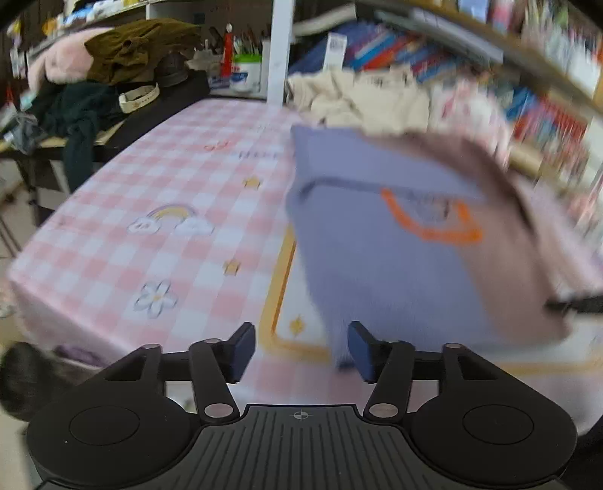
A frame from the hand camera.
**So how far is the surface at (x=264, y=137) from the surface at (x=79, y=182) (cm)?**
37.5 cm.

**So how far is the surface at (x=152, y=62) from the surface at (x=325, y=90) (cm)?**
37.7 cm.

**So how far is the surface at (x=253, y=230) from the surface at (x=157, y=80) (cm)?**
48.5 cm.

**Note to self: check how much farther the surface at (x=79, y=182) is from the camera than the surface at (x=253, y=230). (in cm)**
10.7 cm.

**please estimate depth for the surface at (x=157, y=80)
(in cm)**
46.8 cm.

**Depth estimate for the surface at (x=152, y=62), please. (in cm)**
41.6 cm.

